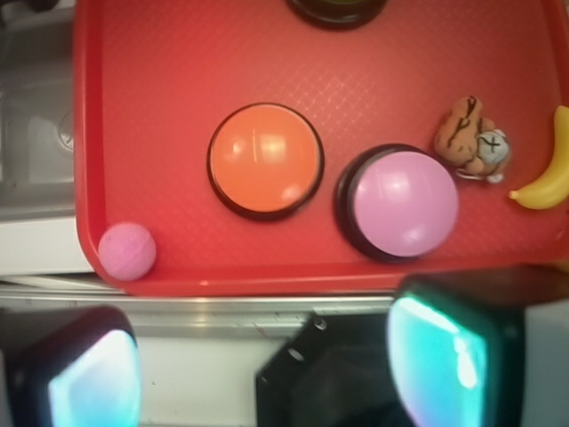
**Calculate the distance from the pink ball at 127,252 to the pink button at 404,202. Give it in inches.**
7.8in

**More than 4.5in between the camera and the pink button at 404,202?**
yes

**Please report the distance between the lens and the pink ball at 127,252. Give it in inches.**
9.1in

